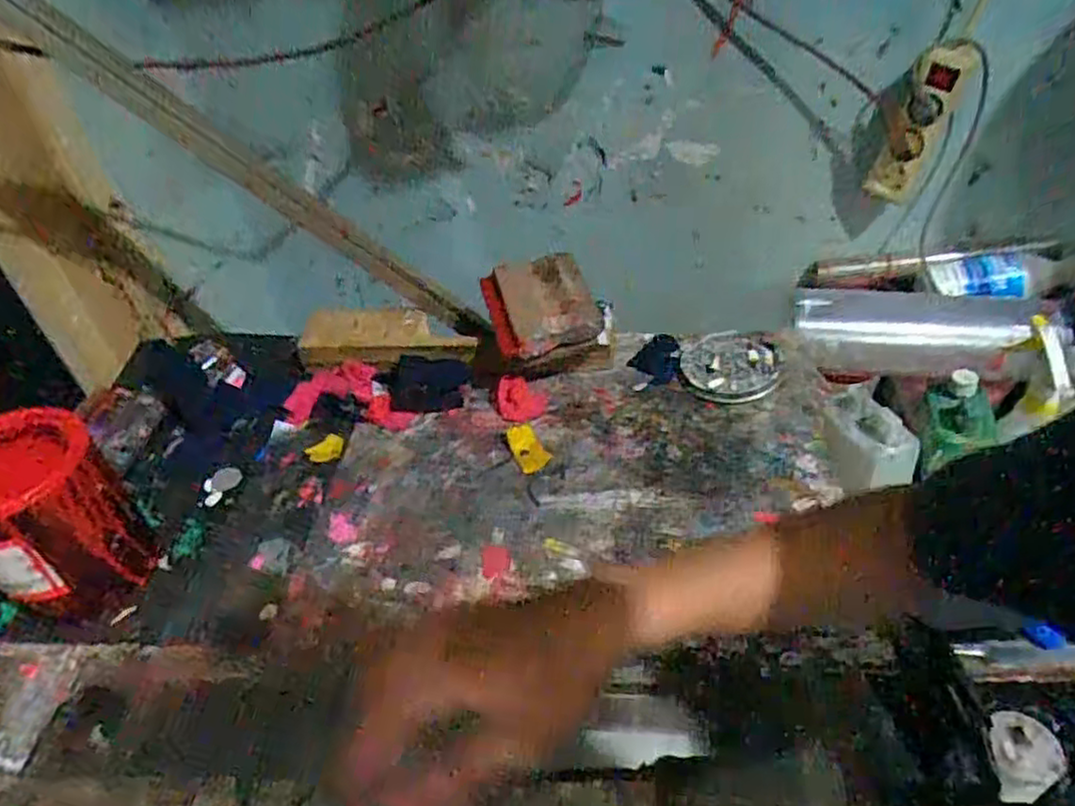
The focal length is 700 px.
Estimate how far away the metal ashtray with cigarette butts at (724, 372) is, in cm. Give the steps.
Edge pixels: (678, 367), (782, 367)
Real size ≈ 10.5 cm
Size in pixels = 782 - 678 = 104 px
Depth = focal length × real size / size in pixels = 700 × 10.5 / 104 = 70.7 cm
